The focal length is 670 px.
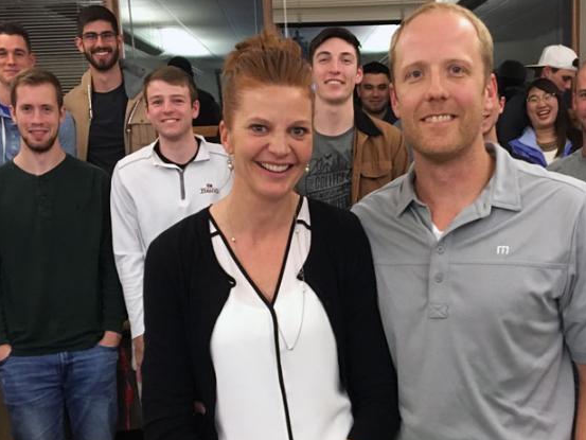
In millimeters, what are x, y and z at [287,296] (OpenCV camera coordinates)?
(-10, 160, 1400)

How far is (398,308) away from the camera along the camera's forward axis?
1.37 meters

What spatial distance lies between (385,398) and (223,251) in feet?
1.52

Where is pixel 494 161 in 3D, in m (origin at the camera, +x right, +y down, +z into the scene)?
(0.44, -0.13, 1.44)

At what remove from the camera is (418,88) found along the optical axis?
4.46 ft

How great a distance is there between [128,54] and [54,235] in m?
2.69

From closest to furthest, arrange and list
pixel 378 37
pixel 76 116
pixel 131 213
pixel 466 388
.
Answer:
pixel 466 388 < pixel 131 213 < pixel 76 116 < pixel 378 37

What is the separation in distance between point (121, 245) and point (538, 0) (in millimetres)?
4161

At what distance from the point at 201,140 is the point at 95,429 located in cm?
124

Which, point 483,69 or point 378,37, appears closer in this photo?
point 483,69

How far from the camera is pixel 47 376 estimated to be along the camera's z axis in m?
2.67

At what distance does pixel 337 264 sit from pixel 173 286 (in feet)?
1.14

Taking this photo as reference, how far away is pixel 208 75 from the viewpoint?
184 inches

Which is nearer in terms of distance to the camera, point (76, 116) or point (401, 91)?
point (401, 91)

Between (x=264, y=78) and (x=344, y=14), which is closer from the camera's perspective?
(x=264, y=78)

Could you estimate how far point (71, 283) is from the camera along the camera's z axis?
2.67m

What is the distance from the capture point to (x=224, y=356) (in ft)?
4.53

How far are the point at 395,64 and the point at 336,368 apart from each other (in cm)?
66

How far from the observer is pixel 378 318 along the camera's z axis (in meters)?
1.41

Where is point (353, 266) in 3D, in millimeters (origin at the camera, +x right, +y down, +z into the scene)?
(129, 100, 1416)

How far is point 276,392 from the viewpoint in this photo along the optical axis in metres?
1.37

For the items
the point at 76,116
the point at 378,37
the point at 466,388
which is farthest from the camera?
the point at 378,37

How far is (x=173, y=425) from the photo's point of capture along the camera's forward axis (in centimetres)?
142
